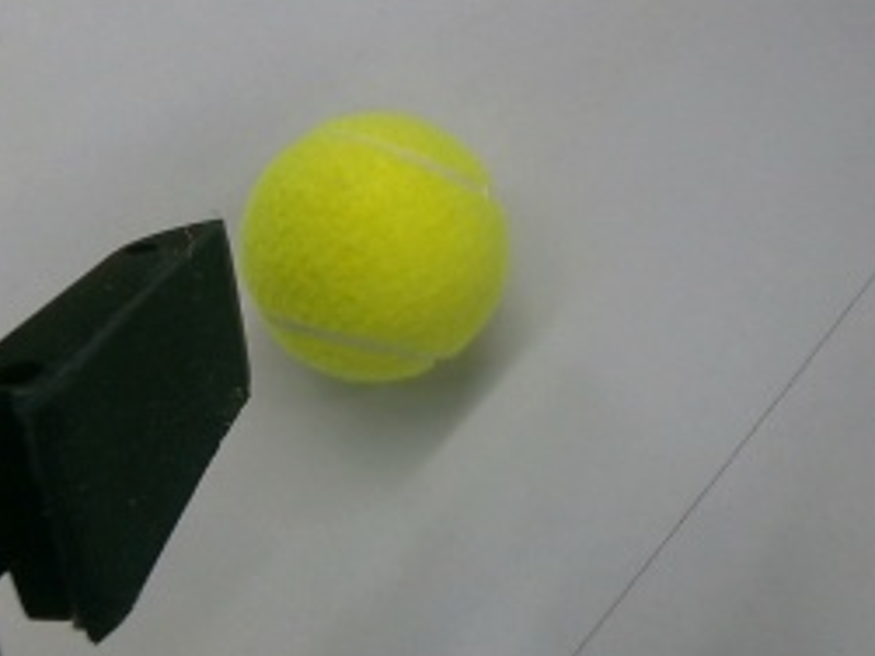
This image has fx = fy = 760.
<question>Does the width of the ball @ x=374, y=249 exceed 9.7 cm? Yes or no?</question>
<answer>No</answer>
